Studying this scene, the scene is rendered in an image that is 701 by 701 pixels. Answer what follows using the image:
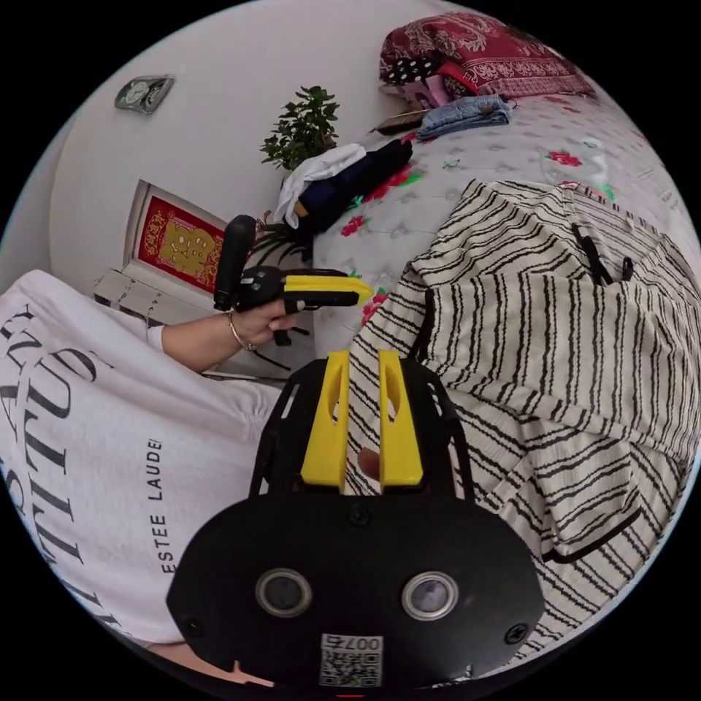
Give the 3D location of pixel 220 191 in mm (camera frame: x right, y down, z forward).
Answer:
(-1000, -1281, 1107)

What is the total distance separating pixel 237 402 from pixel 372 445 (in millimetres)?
223

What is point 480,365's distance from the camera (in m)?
0.238

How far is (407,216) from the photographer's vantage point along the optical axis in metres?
0.447

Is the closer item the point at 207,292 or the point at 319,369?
the point at 319,369

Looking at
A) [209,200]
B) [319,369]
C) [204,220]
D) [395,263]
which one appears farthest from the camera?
[204,220]

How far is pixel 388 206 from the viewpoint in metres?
0.516

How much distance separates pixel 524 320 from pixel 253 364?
9.626 ft

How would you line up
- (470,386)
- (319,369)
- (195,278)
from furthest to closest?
(195,278)
(470,386)
(319,369)

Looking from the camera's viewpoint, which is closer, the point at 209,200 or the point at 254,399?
the point at 254,399

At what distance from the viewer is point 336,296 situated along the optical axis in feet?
0.808

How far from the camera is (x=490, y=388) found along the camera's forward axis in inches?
8.58

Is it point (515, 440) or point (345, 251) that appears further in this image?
point (345, 251)

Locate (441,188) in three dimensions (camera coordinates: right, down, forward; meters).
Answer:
(0.240, -0.432, 0.397)

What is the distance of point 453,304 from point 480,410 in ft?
0.531

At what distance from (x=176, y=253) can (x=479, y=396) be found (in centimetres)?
276.5

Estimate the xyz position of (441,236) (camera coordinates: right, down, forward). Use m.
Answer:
(0.181, -0.234, 0.340)

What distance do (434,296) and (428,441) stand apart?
29.9cm

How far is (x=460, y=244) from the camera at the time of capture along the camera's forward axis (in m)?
0.317

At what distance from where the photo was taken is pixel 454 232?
12.93 inches

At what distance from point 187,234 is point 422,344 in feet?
8.035

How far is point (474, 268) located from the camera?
0.275m

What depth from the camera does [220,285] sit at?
0.217 meters
